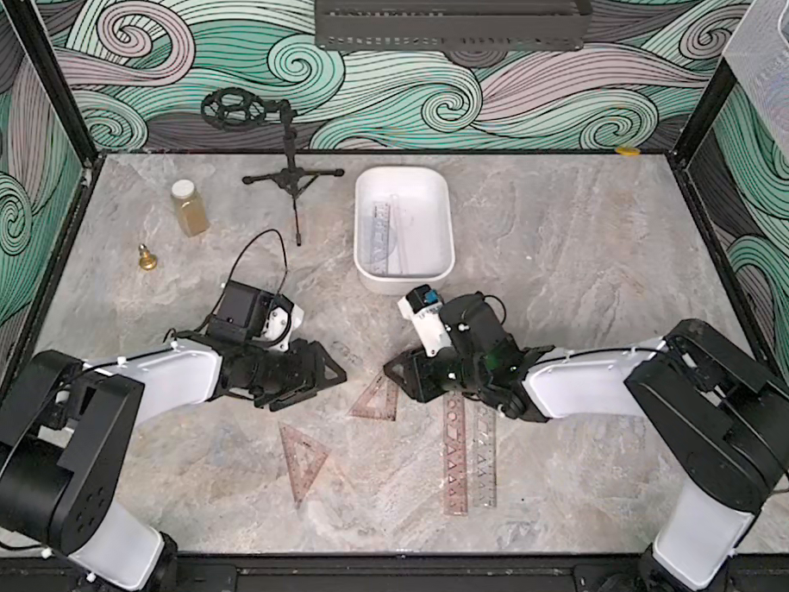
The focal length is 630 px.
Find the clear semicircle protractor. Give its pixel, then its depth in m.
(382, 234), 1.107 m
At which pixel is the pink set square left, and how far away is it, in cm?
(305, 459), 85.6 cm
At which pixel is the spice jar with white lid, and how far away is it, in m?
(193, 221), 1.087 m
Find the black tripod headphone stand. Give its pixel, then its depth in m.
(237, 110), 0.970 m
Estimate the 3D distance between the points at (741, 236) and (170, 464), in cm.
101.4
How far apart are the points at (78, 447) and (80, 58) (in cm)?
83.7
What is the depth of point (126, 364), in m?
0.548
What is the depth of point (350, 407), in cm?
90.9
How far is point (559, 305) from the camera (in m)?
1.023
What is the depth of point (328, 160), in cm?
122.9
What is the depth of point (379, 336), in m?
0.984
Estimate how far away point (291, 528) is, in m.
0.806
